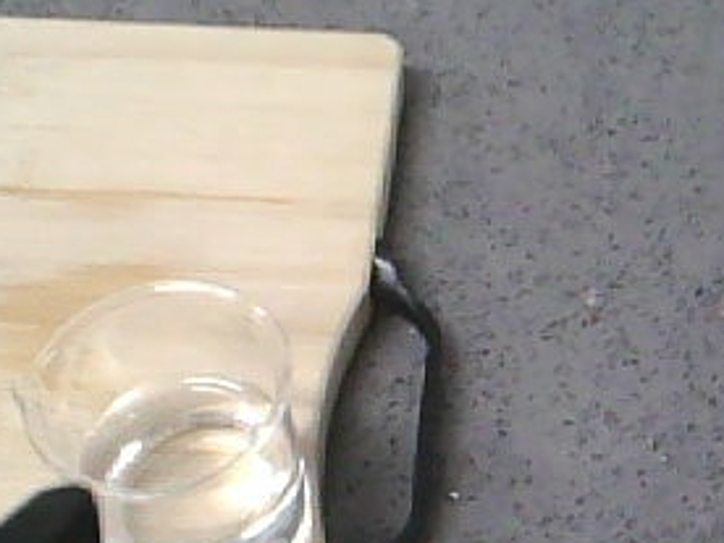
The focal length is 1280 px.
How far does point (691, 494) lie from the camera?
0.311m

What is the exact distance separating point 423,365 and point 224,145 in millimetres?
88

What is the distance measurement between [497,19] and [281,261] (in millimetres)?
135

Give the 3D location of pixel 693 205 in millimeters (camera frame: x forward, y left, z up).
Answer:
(369, -97, 19)

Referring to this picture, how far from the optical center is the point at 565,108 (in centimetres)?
39.8

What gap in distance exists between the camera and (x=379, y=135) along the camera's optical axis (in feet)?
1.213

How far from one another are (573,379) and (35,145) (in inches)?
6.55

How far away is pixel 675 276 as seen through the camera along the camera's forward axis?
1.158ft

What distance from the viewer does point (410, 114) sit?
15.77 inches

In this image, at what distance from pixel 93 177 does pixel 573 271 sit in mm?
136

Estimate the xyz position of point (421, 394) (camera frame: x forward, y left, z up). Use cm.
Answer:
(33.5, -1.5, -3.2)

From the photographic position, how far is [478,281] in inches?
14.05

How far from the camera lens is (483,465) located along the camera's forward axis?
1.050 ft

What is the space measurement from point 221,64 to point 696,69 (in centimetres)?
15.1

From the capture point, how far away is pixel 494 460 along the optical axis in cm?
32.1

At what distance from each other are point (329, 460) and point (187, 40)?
0.486 feet

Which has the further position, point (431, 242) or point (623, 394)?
point (431, 242)

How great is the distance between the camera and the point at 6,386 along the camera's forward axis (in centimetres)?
32.4

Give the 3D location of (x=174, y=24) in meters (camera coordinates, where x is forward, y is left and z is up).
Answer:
(0.434, 0.062, 0.082)
